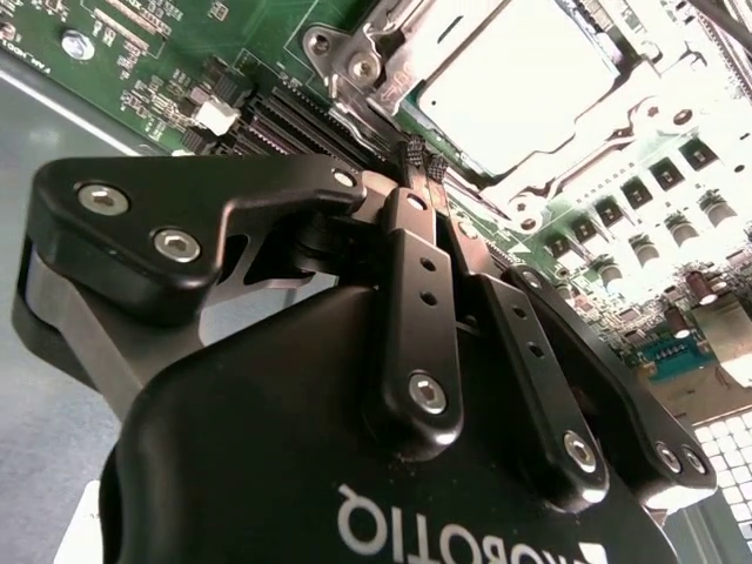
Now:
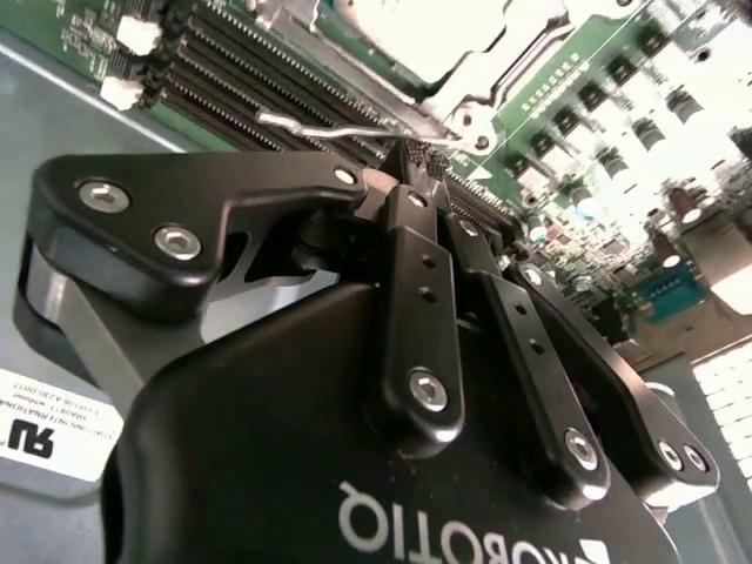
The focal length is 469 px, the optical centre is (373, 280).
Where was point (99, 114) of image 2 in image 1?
hidden
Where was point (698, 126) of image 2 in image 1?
[727, 228]
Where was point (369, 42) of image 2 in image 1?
[440, 133]
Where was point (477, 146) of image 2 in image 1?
[523, 225]
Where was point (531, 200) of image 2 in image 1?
[563, 273]
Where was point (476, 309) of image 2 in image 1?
on the gripper
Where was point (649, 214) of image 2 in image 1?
[666, 290]
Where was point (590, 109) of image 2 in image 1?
[633, 205]
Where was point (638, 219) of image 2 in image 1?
[656, 293]
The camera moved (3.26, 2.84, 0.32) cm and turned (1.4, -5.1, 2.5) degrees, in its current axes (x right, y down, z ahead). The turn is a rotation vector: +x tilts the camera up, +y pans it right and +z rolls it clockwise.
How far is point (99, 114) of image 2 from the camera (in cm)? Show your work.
Match in image 1: hidden, so can't triangulate
Depth by eye ≈ 15.3 cm
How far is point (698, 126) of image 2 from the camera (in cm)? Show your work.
Match in image 1: (727, 228)
Lens distortion: small
With the camera's turn undone = (727, 228) rotated by (-1.4, 5.1, -2.5) degrees = (794, 219)
Shift in x = 794 - 698 = 96 px
Pixels from centre = 794 - 373 = 421 px
Depth = (focal length × move right - pixels from centre × move ahead) / shift = (469 × 3.26 - 421 × 0.32) / 96 = (1528.94 - 134.72) / 96 = 1394.22 / 96 = 14.5 cm
